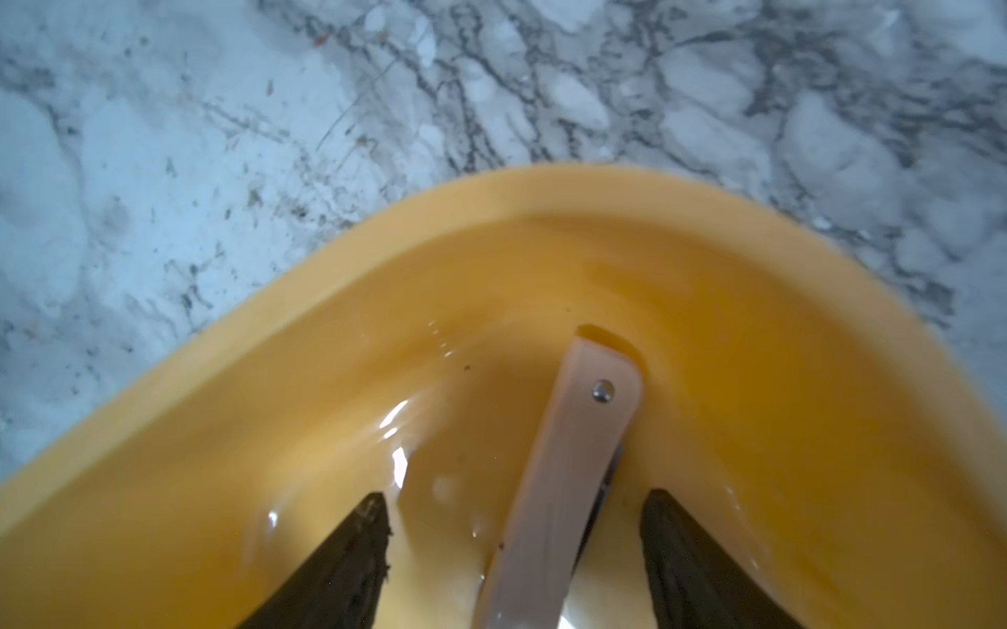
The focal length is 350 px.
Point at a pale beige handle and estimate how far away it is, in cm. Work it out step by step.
Position in the image: (585, 422)
Endpoints: (521, 481), (592, 506)
Apparent size = sqrt((592 - 521)^2 + (506 - 481)^2) = 75 px
True size ≈ 2.0 cm
Distance from the camera = focal length * true size / apparent size = 350 * 2.0 / 75 = 9.3 cm
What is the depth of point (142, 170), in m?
0.117
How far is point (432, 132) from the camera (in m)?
0.108
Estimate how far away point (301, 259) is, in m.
0.112
